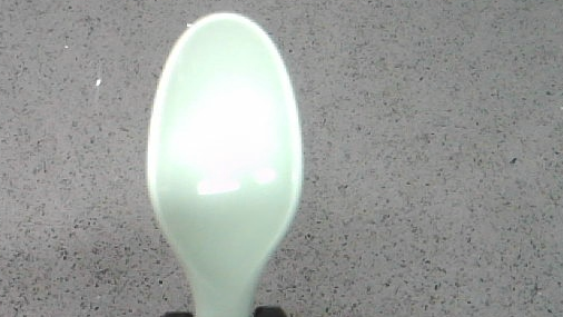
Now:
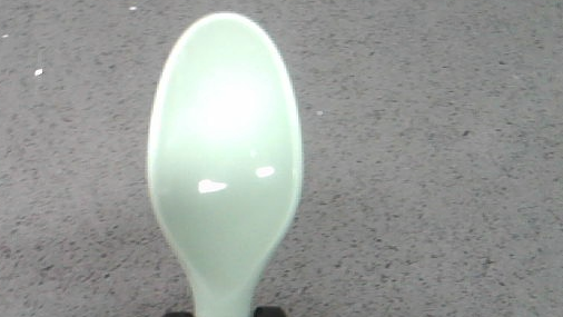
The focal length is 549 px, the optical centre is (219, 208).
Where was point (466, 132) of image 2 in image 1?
[514, 160]
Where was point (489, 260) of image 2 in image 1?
[536, 287]
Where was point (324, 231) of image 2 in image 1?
[373, 250]
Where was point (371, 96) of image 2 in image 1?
[420, 119]
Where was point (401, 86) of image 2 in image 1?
[449, 111]
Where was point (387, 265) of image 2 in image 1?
[436, 286]
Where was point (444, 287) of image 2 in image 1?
[492, 311]
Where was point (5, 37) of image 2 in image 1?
[65, 47]
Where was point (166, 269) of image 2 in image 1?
hidden
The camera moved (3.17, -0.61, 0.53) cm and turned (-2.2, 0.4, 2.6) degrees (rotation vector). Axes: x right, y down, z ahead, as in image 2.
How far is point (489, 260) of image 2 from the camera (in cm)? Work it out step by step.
Same point in image 1: (536, 287)
Lens distortion: small
With the camera's turn undone = (536, 287) rotated by (2.2, -0.4, -2.6) degrees = (532, 251)
Parallax in x = 532 - 489 = 43 px
Pixels from centre = 532 - 219 = 313 px
Depth = (focal length * move right - pixels from centre * move ahead) / parallax = (549 * 3.17 - 313 * 0.53) / 43 = (1740.33 - 165.89) / 43 = 1574.44 / 43 = 36.6 cm
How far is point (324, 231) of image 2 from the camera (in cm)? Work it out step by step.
Same point in image 1: (373, 250)
Lens distortion: small
With the camera's turn undone = (373, 250) rotated by (2.2, -0.4, -2.6) degrees = (370, 222)
Parallax in x = 370 - 324 = 46 px
Pixels from centre = 370 - 219 = 151 px
Depth = (focal length * move right - pixels from centre * move ahead) / parallax = (549 * 3.17 - 151 * 0.53) / 46 = (1740.33 - 80.03) / 46 = 1660.3 / 46 = 36.1 cm
